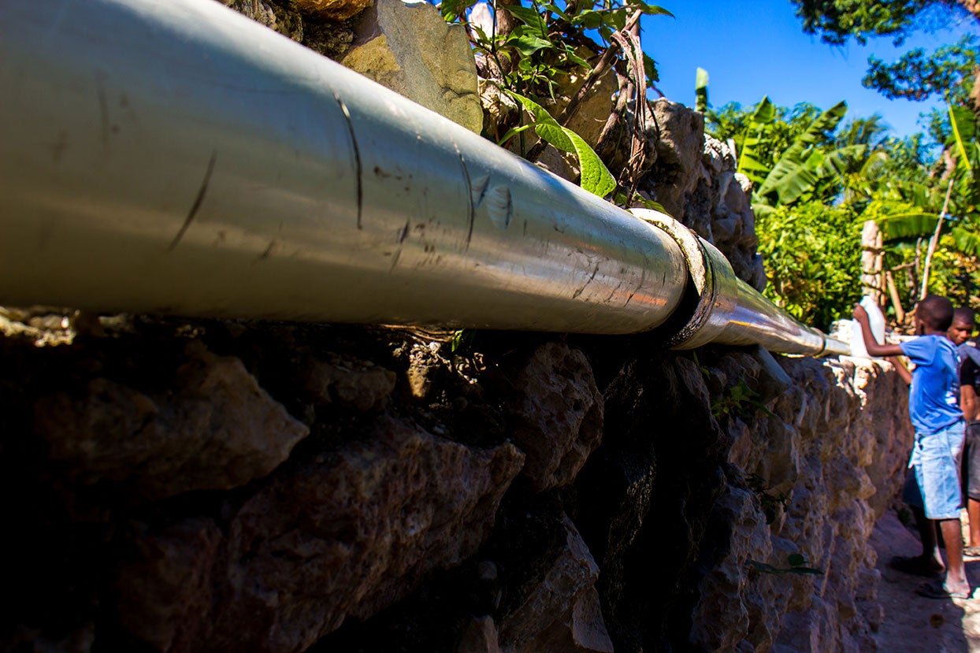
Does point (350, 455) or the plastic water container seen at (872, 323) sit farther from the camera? the plastic water container seen at (872, 323)
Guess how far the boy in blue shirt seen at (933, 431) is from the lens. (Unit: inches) around 136.8 inches
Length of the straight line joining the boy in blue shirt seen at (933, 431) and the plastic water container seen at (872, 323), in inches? around 25.5 inches
